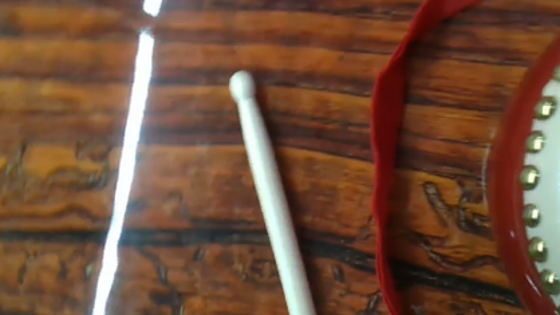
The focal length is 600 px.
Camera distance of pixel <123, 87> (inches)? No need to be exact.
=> 15 inches
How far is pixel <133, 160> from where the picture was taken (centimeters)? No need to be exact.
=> 38 centimeters
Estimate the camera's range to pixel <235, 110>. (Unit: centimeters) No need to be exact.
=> 36 centimeters
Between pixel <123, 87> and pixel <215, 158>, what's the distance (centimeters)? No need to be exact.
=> 7 centimeters
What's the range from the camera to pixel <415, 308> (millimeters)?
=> 330 millimeters
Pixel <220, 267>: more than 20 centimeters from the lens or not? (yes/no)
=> yes
